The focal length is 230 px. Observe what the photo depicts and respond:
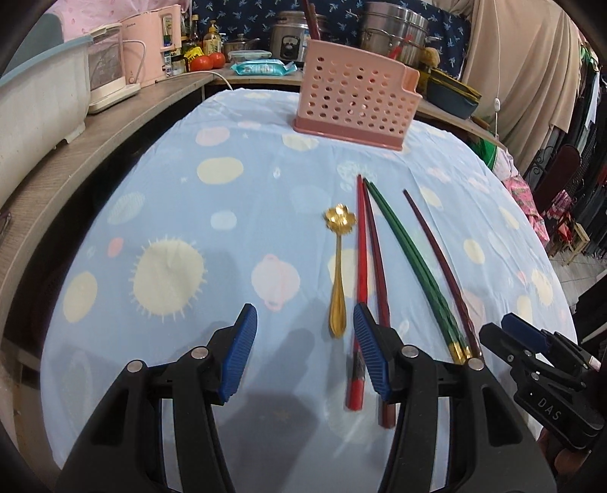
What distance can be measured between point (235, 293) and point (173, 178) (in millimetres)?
156

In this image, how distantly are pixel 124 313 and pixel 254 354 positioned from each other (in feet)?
0.325

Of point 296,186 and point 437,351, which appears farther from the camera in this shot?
point 296,186

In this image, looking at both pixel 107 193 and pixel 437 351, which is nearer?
pixel 437 351

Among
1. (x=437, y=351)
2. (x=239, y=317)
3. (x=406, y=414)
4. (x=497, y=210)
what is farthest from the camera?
(x=497, y=210)

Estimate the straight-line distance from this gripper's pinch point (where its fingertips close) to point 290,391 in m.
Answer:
0.052

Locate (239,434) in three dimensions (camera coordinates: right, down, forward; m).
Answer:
(-0.036, 0.105, 0.095)

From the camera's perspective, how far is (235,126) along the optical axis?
300mm

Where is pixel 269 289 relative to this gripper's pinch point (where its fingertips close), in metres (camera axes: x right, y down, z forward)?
(-0.024, -0.005, 0.027)

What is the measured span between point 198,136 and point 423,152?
367mm

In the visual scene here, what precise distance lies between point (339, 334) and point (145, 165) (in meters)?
0.285

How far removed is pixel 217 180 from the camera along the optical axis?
0.222m

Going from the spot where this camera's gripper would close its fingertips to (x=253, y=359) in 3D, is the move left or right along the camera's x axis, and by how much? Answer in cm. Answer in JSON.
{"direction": "left", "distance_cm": 3.0}

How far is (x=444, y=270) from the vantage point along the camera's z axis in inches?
7.42

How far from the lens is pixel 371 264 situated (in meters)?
0.183

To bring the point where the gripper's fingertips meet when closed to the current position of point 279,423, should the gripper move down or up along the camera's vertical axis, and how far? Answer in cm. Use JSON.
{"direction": "down", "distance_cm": 6.5}

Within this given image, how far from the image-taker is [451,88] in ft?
1.857

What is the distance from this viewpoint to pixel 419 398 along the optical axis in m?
0.051

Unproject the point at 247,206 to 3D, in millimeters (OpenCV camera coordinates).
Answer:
(-51, -35, 204)

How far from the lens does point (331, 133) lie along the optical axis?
318mm

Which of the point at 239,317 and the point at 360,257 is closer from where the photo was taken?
the point at 239,317

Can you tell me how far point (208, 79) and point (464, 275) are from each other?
64.7 cm

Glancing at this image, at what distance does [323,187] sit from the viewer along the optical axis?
0.236 meters

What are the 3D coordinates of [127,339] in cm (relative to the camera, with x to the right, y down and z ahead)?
(-11.9, 6.3, 11.4)

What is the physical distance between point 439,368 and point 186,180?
256 millimetres

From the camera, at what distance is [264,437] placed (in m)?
0.096

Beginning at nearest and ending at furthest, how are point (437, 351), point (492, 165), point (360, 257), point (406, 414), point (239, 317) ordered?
point (406, 414), point (239, 317), point (437, 351), point (360, 257), point (492, 165)
